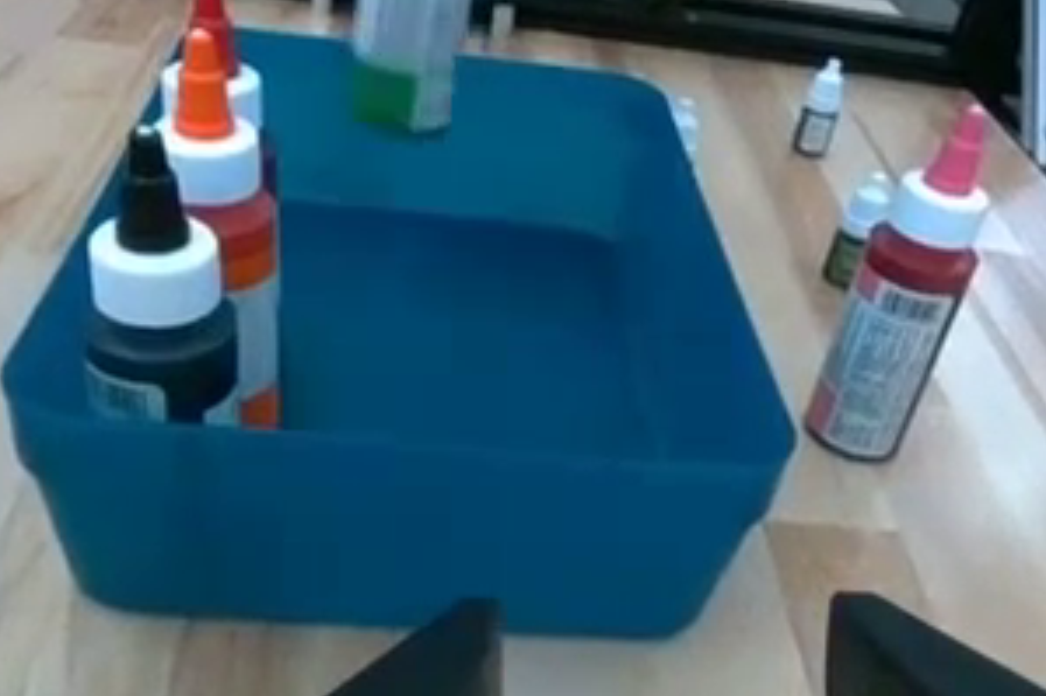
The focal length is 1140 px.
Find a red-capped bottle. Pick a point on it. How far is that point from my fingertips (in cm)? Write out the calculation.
Where the fingertips would meet: pixel (676, 653), depth ~ 11.0 cm
Red-capped bottle: pixel (918, 271), depth ~ 35.1 cm
Ahead = object depth - fingertip depth = 35.1 - 11.0 = 24.1 cm
Right of the fingertips ~ 9.7 cm
Down from the fingertips ~ -7.6 cm
Distance = sqrt(ahead**2 + right**2 + down**2) = sqrt(24.1**2 + 9.7**2 + (-7.6)**2) = 27.1 cm
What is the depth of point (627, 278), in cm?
46.4
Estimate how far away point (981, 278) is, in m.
0.527
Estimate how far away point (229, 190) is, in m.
0.290
